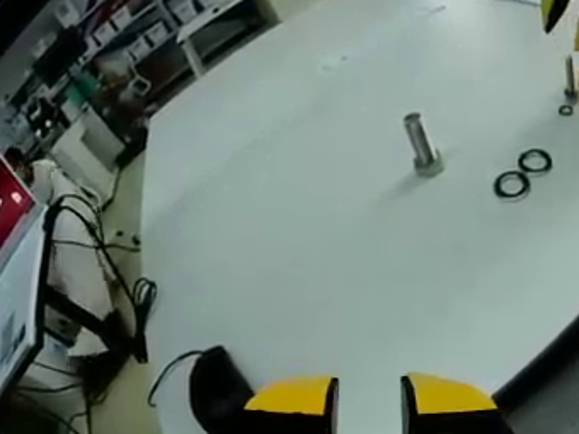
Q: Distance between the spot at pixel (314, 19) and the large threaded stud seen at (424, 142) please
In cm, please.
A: 79.8 centimetres
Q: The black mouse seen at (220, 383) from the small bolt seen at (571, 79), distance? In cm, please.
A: 48.4 centimetres
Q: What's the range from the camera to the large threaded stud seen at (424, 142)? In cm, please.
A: 32.9 centimetres
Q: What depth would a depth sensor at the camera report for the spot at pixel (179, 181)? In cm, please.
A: 66.9 centimetres
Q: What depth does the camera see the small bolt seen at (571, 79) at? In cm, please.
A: 28.6 centimetres
